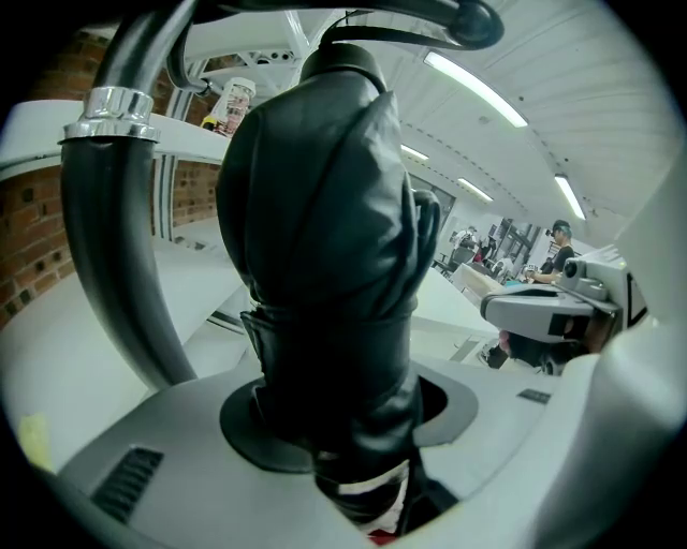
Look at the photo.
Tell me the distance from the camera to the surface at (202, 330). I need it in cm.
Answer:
66.6
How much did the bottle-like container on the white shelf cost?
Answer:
I can't tell from the photo what the container cost.
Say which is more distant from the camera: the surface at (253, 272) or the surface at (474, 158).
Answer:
surface at (474, 158)
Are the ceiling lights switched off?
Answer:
No, they're lit.
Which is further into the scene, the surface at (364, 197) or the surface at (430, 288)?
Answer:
surface at (430, 288)
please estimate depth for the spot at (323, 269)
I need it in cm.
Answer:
6.0
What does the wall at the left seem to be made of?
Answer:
The wall seems to be made of brick.
